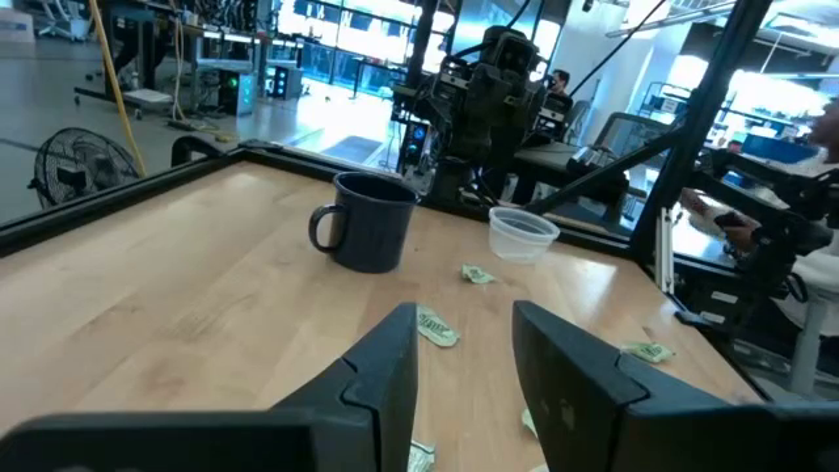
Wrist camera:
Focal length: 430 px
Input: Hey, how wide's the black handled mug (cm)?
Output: Approx. 10.1 centimetres.
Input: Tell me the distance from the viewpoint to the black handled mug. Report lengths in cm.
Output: Approx. 45.8 centimetres.
